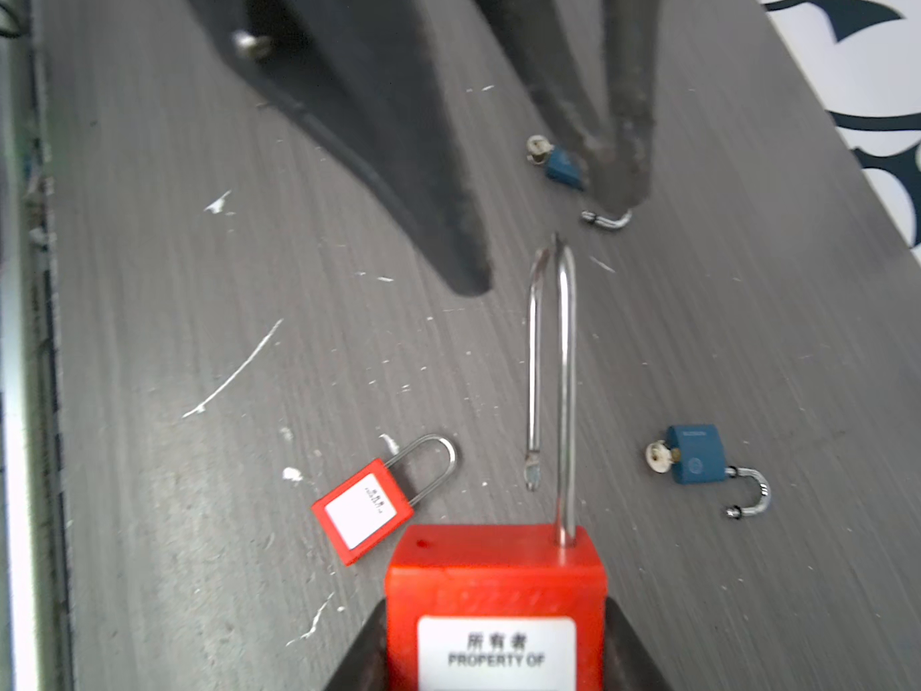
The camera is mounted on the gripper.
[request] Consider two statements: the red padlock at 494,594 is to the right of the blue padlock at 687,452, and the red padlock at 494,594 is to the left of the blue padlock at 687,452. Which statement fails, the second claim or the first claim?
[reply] the first claim
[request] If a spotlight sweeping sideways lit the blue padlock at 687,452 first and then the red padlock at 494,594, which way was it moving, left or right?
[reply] left
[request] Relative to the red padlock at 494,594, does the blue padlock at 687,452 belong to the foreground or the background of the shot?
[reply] the background
